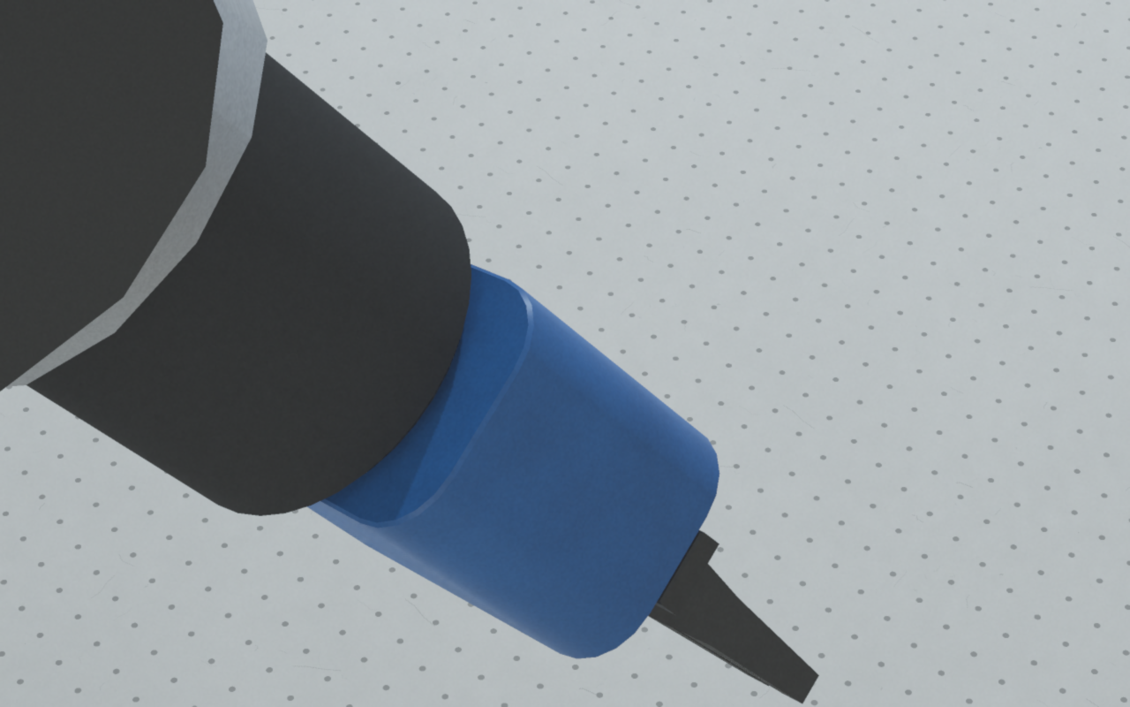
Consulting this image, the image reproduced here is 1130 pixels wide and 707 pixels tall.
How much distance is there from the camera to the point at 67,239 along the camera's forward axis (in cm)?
35.2

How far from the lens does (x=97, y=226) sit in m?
0.353

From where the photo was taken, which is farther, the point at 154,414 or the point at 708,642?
the point at 708,642

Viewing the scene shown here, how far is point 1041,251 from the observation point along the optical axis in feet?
3.169

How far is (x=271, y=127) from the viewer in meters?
0.398

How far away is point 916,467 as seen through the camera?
88.8cm

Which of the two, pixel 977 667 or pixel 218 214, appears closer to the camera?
pixel 218 214

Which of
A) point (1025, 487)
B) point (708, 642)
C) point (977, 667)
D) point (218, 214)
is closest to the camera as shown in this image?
point (218, 214)

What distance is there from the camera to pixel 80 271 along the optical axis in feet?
1.171

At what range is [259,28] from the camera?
39.2cm

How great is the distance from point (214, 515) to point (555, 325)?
46.1 centimetres

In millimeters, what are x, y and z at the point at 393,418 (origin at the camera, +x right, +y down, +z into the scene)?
(-28, 11, 422)

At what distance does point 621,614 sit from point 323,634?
396 millimetres

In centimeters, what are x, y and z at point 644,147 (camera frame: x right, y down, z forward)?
(3.1, -8.1, 101.0)

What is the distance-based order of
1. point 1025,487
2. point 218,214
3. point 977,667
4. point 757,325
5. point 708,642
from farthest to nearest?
1. point 757,325
2. point 1025,487
3. point 977,667
4. point 708,642
5. point 218,214

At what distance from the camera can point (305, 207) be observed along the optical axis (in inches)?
15.78

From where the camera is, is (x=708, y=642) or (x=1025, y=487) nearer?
(x=708, y=642)

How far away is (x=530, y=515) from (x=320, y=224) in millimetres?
64

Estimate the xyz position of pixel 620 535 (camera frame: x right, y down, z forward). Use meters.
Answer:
(0.010, 0.032, 0.447)

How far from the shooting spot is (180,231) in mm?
375

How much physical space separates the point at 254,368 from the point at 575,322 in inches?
21.22

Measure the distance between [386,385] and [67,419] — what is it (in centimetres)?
50.9

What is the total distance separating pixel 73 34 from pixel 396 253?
0.097 metres
